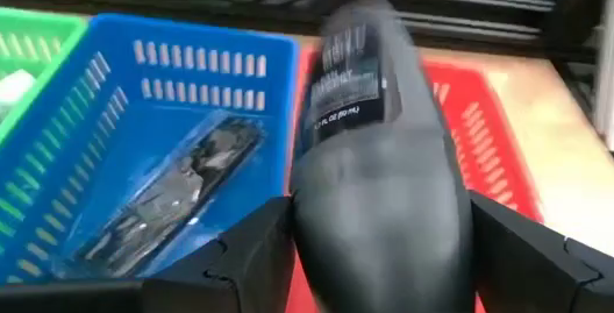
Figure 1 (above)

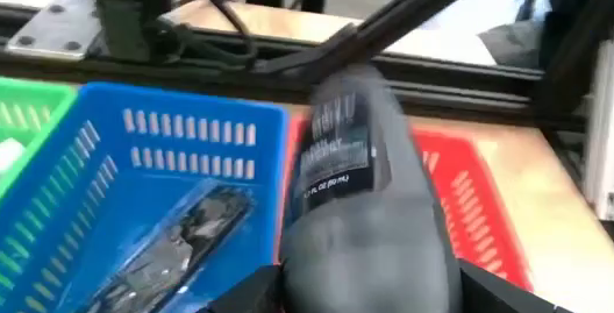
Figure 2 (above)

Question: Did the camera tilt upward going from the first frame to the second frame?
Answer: Yes.

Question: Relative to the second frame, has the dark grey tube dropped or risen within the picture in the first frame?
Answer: Risen.

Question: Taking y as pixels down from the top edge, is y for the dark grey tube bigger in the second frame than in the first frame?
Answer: Yes.

